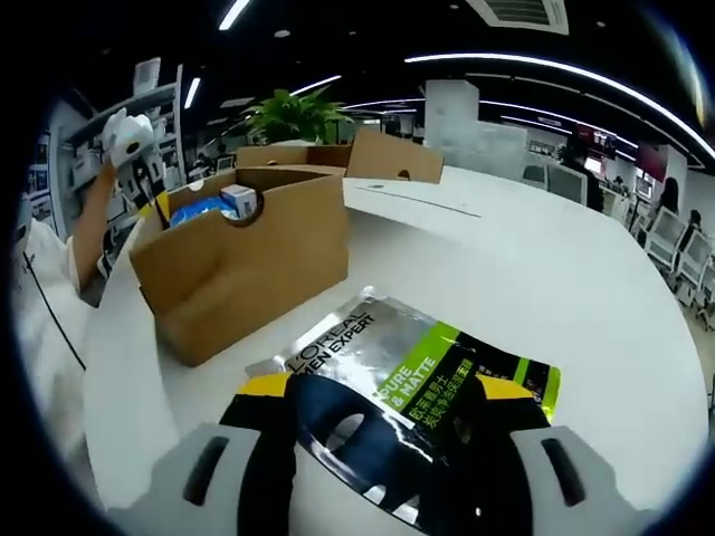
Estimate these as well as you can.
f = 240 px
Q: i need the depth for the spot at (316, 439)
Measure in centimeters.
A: 9.2 centimeters
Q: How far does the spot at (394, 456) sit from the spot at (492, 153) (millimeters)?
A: 1101 millimeters
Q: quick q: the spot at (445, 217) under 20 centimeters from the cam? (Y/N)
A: N
